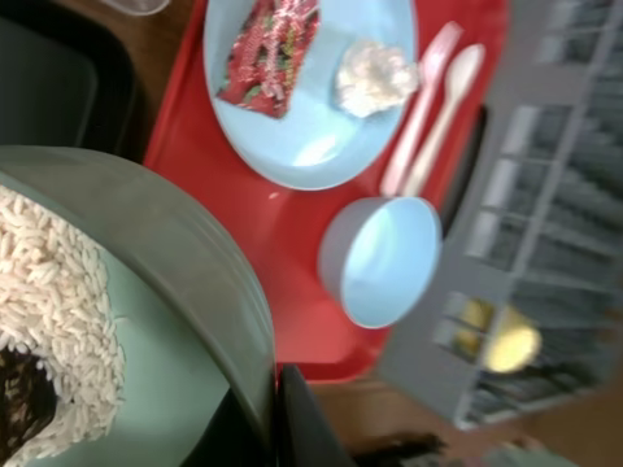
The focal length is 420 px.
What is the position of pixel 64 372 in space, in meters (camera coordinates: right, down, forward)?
(-0.075, 0.043, 0.121)

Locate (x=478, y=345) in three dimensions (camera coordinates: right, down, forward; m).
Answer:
(0.157, 0.106, 0.412)

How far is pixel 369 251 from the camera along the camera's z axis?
1.314ft

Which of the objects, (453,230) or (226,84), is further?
(453,230)

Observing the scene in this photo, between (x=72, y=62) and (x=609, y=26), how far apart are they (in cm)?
41.0

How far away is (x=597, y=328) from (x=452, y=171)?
20.37 inches

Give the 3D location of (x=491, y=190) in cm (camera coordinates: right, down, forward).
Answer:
(17.1, -4.2, 41.9)

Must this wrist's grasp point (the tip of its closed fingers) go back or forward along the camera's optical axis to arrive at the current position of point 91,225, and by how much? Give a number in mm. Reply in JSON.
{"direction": "back", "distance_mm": 31}

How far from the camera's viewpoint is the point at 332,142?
33.6cm

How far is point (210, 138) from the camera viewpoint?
275 millimetres

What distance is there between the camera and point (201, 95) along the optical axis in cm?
26.3

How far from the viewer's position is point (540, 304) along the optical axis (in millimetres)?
620

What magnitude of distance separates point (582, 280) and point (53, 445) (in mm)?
757

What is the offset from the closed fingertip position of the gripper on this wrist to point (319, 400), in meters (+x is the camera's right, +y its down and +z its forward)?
(0.017, 0.135, 0.334)

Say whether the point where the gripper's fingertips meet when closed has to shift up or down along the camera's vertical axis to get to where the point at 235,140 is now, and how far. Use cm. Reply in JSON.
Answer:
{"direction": "up", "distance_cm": 9.4}

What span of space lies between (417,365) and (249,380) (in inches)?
16.26

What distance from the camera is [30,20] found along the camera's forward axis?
0.20m

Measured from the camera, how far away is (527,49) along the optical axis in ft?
1.34

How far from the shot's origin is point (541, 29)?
1.321 ft

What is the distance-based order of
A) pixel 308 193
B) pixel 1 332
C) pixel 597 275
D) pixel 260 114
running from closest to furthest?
pixel 1 332
pixel 260 114
pixel 308 193
pixel 597 275

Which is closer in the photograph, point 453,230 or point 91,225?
point 91,225

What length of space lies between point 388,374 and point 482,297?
5.30 inches

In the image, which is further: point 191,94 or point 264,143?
point 264,143

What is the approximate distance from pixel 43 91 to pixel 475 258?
38.0cm

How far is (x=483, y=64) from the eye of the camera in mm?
417

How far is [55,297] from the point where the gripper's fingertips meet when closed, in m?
0.07

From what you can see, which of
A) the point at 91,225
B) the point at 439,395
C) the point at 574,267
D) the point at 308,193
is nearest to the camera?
the point at 91,225
